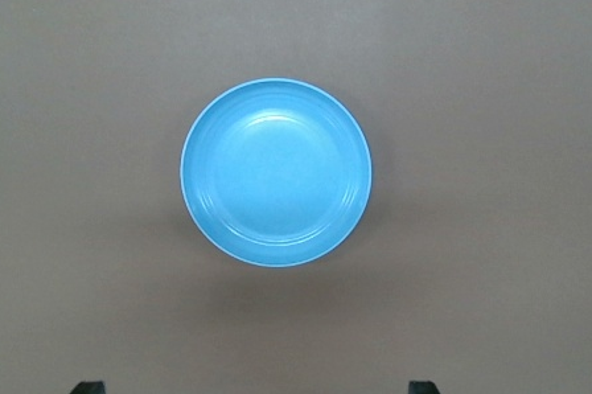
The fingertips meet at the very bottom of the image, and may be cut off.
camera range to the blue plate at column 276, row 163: 543 millimeters
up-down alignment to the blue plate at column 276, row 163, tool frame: up by 66 millimeters
